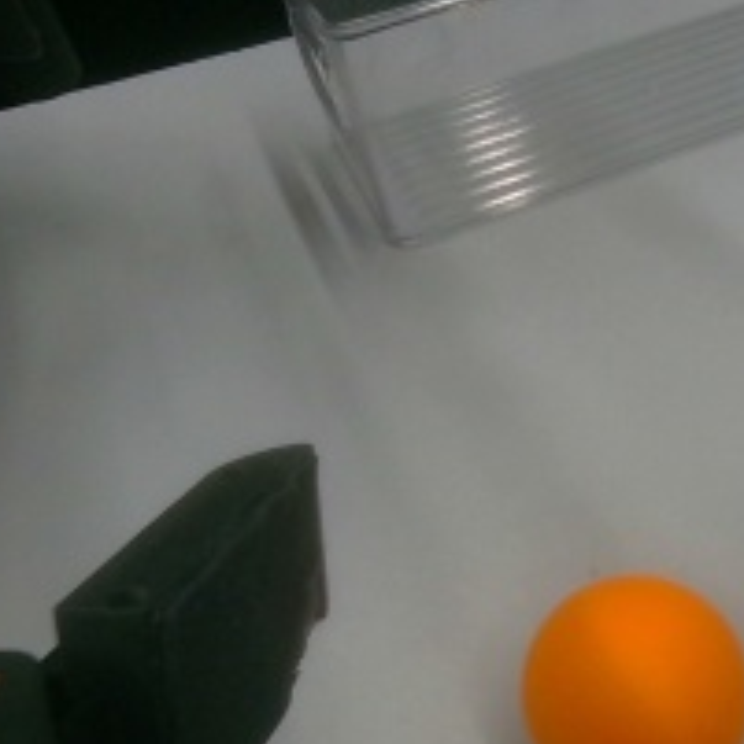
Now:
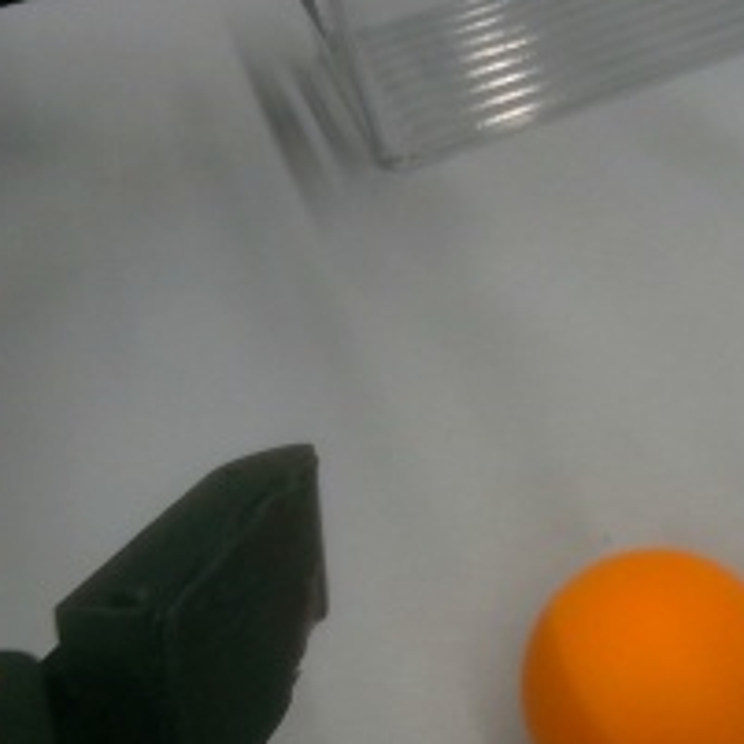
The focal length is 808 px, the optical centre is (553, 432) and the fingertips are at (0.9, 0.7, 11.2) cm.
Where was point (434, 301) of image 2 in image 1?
[439, 364]
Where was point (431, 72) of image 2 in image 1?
[435, 159]
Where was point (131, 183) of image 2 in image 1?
[165, 258]
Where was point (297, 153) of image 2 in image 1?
[315, 233]
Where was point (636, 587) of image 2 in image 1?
[618, 604]
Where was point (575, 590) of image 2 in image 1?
[567, 609]
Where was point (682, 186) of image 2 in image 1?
[661, 260]
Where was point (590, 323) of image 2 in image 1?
[579, 381]
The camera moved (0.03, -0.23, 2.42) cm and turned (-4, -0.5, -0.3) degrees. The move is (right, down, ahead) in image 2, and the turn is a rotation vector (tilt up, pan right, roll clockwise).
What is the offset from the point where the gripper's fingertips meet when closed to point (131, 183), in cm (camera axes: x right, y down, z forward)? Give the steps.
In image 1: (165, 258)
Lens distortion: small
With the camera's turn undone = (165, 258) rotated by (4, 0.5, 0.3) degrees = (168, 197)
Parallax in x = 168 - 131 = 37 px
Pixels from centre = 168 - 553 = -385 px
Depth = (focal length · move right - pixels from centre · move ahead) / parallax = (808 · 0.03 - (-385) · 2.42) / 37 = (24.24 - (-931.7)) / 37 = 955.94 / 37 = 25.8 cm
Right of the camera = (x - centre x) · depth / focal length = (131 - 553) · 25.8 / 808 = -13.5 cm
Down from the camera = (y - centre y) · depth / focal length = (183 - 432) · 25.8 / 808 = -8.0 cm
Offset = (right, down, depth) - fingertips = (-13.5, -8.0, 25.8) - (0.9, 0.7, 11.2) = (-14.4, -8.7, 14.6) cm
Between the fingers? no
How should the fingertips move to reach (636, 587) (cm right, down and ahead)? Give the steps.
In image 1: (618, 604)
Lens distortion: small
With the camera's turn undone = (618, 604) rotated by (4, 0.5, 0.3) degrees = (624, 546)
Parallax in y = 546 - 587 = -41 px
Pixels from centre = 546 - 432 = 114 px
Depth = (focal length · move down - pixels from centre · move ahead) / parallax = (808 · (-0.23) - 114 · 2.42) / (-41) = (-185.84 - 275.88) / (-41) = -461.72 / (-41) = 11.3 cm
Right of the camera = (x - centre x) · depth / focal length = (636 - 553) · 11.3 / 808 = 1.2 cm
Down from the camera = (y - centre y) · depth / focal length = (587 - 432) · 11.3 / 808 = 2.2 cm
Offset = (right, down, depth) - fingertips = (1.2, 2.2, 11.3) - (0.9, 0.7, 11.2) = (0.3, 1.5, 0.1) cm
Between the fingers? maybe
